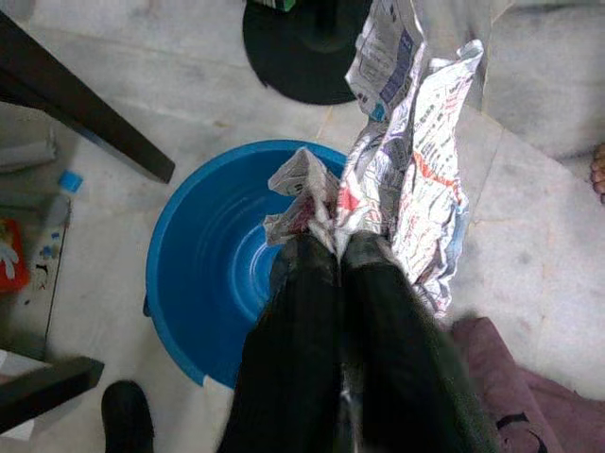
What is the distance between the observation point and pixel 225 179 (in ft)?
1.355

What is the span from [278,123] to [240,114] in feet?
0.215

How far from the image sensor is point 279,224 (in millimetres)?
107

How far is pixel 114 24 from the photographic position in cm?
66.4

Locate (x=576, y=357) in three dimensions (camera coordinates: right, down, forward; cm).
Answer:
(43.1, 20.9, 60.5)

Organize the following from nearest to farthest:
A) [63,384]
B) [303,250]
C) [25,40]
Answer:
[303,250] → [25,40] → [63,384]

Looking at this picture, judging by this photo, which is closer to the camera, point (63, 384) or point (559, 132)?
point (63, 384)

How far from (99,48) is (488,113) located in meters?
0.675

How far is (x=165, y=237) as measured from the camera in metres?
0.383

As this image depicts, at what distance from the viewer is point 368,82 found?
0.414 ft

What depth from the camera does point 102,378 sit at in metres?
0.605

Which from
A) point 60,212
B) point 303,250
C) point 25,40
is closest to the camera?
point 303,250

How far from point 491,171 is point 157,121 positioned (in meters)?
0.565

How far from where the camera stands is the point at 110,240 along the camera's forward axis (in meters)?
0.629

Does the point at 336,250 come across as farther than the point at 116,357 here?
No

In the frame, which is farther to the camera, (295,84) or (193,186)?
(295,84)

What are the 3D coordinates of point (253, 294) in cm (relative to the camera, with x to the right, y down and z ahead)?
(-7.6, 11.0, 59.8)

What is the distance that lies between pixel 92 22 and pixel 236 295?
0.538 meters

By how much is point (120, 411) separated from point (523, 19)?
3.029ft

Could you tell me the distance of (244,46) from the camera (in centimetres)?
65.4

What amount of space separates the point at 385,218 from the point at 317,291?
0.149 ft

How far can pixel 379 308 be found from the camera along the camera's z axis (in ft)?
0.209

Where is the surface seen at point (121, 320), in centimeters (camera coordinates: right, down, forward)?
(-29.0, 15.3, 61.4)
